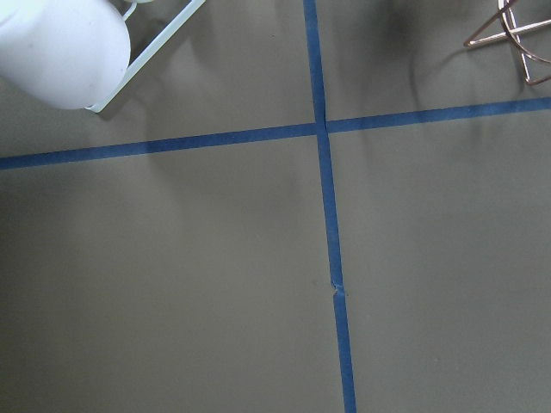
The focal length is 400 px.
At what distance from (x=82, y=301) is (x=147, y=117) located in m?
0.166

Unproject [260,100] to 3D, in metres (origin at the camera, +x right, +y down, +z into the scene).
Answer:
(-0.013, -0.089, 0.329)

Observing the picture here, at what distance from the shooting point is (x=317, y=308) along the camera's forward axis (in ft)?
1.106

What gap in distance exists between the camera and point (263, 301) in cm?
33.8

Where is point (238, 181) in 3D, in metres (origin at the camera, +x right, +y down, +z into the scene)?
(-0.032, -0.023, 0.333)

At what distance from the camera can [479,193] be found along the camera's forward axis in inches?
12.95

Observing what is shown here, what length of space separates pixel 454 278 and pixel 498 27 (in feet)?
0.680

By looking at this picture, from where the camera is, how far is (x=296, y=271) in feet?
1.102

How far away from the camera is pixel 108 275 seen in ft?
1.115

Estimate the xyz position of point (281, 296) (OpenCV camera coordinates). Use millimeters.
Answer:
(4, 74, 337)

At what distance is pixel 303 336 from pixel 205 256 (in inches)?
4.21

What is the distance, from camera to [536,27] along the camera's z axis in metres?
0.320

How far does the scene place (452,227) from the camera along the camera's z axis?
0.331 meters

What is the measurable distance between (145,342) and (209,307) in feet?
0.209

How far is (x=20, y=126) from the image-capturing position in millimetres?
335

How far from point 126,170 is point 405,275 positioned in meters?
0.249

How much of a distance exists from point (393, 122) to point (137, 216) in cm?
22.6

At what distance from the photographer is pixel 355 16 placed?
32.4 centimetres
